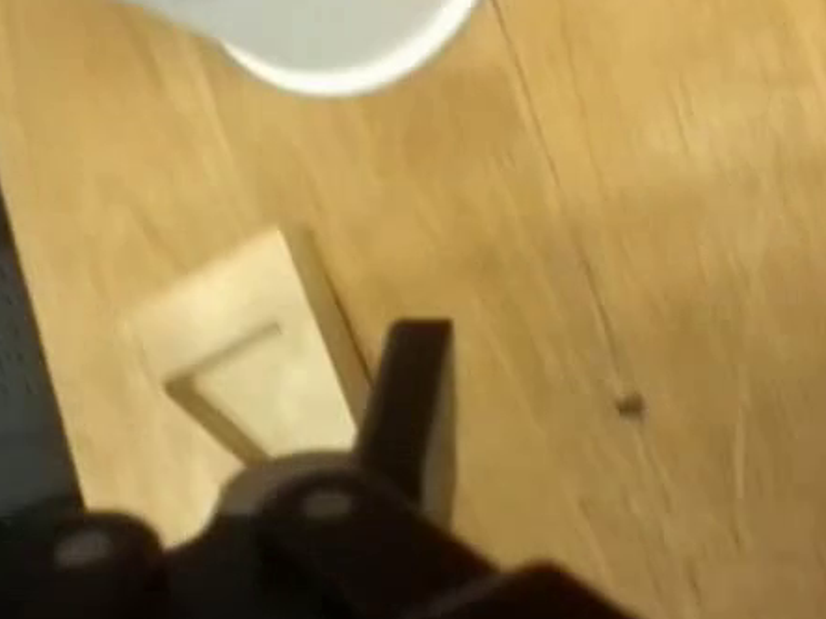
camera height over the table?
Approximately 28.7 cm
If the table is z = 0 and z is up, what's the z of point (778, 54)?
Approximately 0.0 cm
